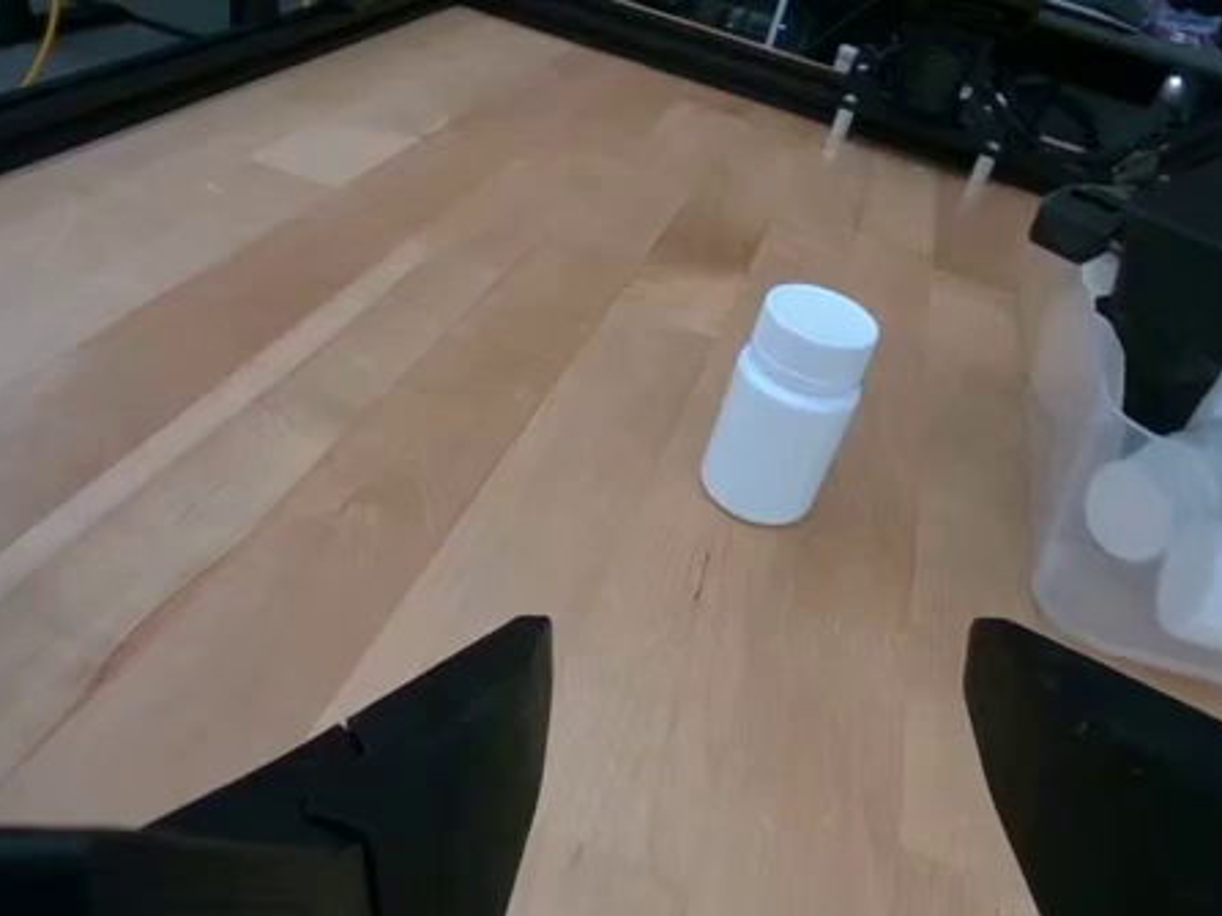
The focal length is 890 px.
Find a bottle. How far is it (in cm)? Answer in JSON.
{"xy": [794, 395], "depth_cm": 26.7}
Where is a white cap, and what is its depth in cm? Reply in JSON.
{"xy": [818, 332], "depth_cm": 25.9}
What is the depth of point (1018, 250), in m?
0.56
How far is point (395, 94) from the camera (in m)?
0.51
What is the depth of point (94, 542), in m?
0.23
